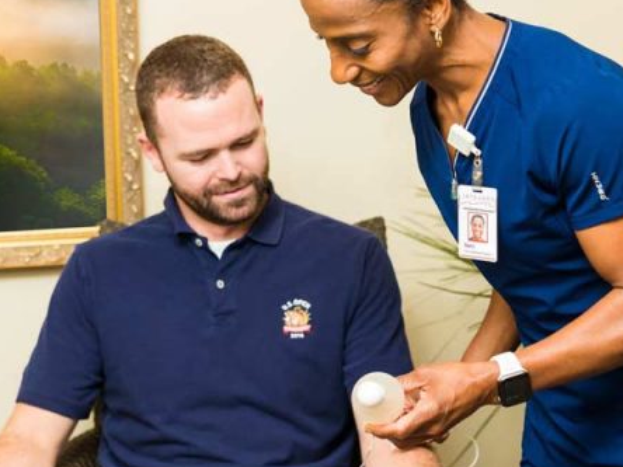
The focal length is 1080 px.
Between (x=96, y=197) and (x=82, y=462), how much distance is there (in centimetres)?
70

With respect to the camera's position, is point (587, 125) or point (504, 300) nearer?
point (587, 125)

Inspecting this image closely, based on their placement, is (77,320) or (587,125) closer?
(587,125)

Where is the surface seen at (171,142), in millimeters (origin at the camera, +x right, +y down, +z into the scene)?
(-255, -167, 1961)

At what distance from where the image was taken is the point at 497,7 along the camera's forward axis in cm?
262

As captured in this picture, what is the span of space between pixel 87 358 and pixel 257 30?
36.3 inches

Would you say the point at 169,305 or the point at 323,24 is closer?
the point at 323,24

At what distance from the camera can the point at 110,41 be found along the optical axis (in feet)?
7.92

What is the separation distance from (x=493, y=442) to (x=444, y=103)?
4.72 ft

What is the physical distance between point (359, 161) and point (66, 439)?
100cm

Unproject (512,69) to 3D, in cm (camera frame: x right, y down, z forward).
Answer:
(26, -22, 142)

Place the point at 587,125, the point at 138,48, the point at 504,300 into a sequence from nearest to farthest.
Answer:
the point at 587,125
the point at 504,300
the point at 138,48

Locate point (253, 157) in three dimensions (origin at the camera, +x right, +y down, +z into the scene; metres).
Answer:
(-0.11, -0.14, 1.96)

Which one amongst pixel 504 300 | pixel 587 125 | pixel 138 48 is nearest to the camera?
pixel 587 125

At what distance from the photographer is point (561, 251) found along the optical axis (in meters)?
1.45

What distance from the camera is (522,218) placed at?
4.70ft

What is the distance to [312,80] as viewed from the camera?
2546 mm

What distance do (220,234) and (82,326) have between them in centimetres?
31

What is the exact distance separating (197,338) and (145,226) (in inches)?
11.1

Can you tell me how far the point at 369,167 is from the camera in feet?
8.51

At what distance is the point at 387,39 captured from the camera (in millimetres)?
1371

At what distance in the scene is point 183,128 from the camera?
1941 millimetres

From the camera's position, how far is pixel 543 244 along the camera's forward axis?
145 cm
